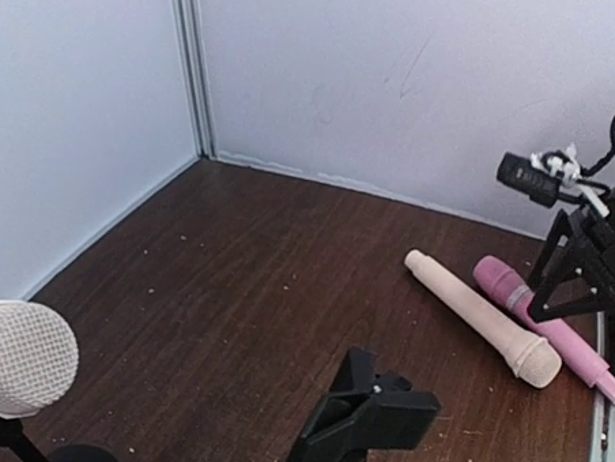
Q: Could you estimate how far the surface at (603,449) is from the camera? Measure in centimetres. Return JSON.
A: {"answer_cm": 36.1}
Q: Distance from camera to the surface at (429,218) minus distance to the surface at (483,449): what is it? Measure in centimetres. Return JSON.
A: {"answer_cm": 29.9}
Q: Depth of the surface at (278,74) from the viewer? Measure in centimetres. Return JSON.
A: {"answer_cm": 76.2}
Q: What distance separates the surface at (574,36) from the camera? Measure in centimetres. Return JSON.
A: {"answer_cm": 51.6}
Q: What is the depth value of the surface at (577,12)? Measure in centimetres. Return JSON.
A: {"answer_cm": 49.7}
